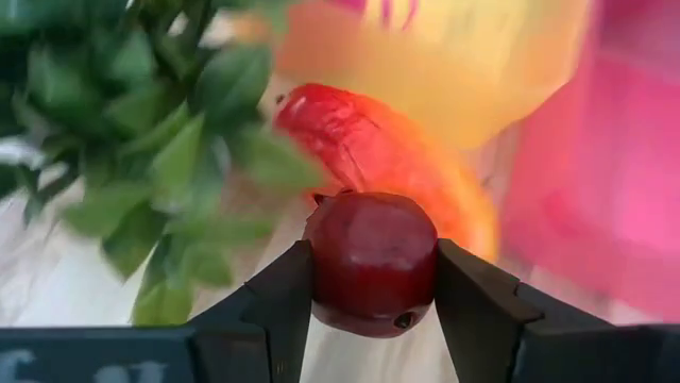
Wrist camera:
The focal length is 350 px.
Which has the lower depth value, the small dark red fruit seen at [371, 261] or point [326, 334]?
Answer: The small dark red fruit seen at [371, 261] is in front.
Which has the lower depth value, point [426, 264] or point [288, 311]?
Answer: Point [288, 311] is in front.
Which has the lower depth value, point [566, 281] or point [423, 313]?
Answer: Point [423, 313] is in front.
Which has the lower depth value, point [388, 165] or point [201, 277]?
Answer: Point [201, 277] is in front.
For the log: distance between the small dark red fruit seen at [371, 261] and point [388, 165], in inches?
Answer: Roughly 2.3 inches in a straight line.
